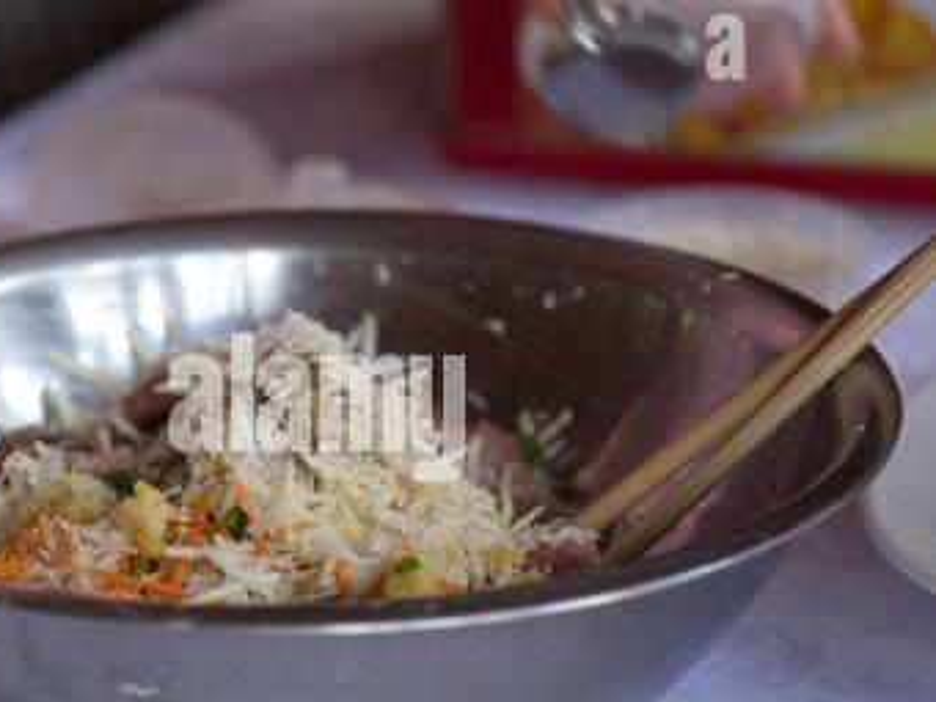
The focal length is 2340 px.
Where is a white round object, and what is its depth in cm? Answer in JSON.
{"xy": [752, 232], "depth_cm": 90.7}
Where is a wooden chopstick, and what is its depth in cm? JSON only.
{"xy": [714, 422], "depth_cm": 64.9}
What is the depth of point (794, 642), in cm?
68.5
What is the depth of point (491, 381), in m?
0.76
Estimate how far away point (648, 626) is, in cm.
57.2
